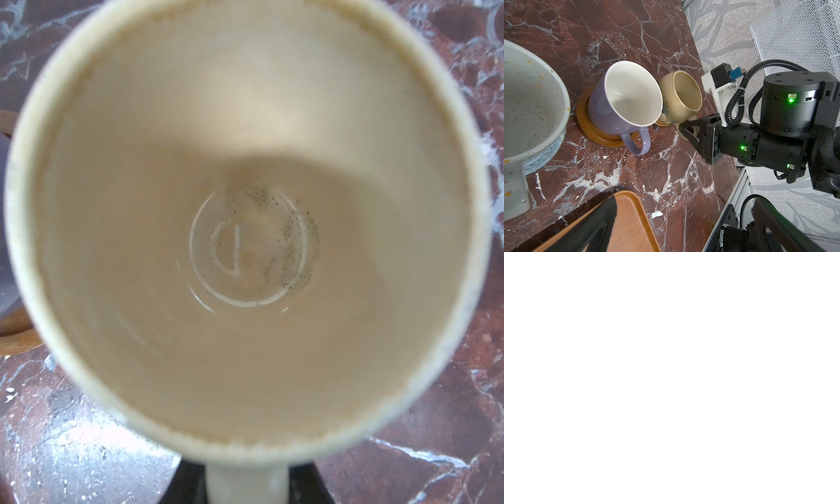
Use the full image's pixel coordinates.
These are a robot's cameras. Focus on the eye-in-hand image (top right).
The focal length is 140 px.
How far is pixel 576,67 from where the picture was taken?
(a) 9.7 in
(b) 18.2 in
(a) 9.7 in
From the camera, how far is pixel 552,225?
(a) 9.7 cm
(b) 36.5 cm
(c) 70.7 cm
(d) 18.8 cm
(d) 18.8 cm
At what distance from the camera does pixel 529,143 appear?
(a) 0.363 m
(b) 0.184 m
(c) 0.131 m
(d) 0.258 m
(b) 0.184 m
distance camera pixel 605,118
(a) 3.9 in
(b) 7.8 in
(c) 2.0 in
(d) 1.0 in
(b) 7.8 in
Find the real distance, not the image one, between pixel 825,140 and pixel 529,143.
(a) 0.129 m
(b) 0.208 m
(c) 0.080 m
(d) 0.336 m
(d) 0.336 m
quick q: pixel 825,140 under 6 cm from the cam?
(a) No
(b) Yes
(a) No
